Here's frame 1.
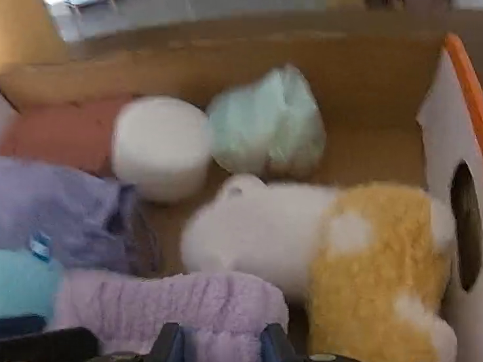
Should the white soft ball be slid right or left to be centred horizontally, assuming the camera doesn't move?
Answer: right
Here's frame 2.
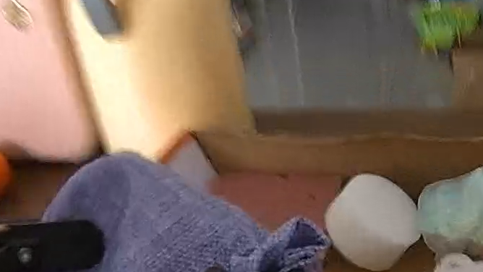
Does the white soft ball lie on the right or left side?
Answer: right
